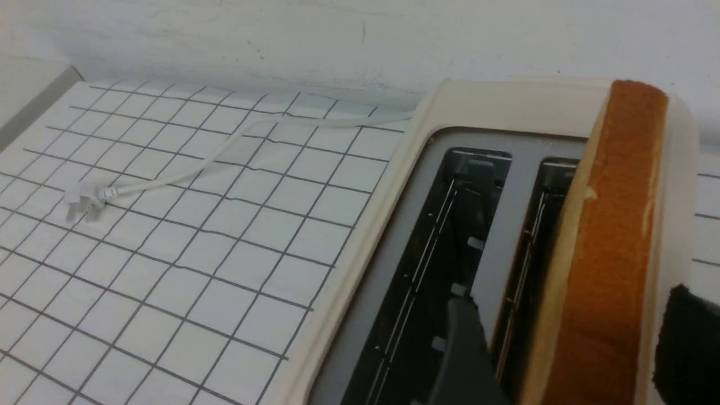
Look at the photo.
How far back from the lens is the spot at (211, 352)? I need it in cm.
40.1 cm
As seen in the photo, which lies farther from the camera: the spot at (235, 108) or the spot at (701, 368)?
the spot at (235, 108)
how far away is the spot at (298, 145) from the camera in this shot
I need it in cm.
54.0 cm
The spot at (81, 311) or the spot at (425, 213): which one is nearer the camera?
the spot at (425, 213)
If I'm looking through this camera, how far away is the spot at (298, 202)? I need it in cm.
48.5 cm
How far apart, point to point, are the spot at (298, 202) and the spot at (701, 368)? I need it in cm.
41.5 cm
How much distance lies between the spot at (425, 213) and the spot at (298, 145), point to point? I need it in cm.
34.6 cm
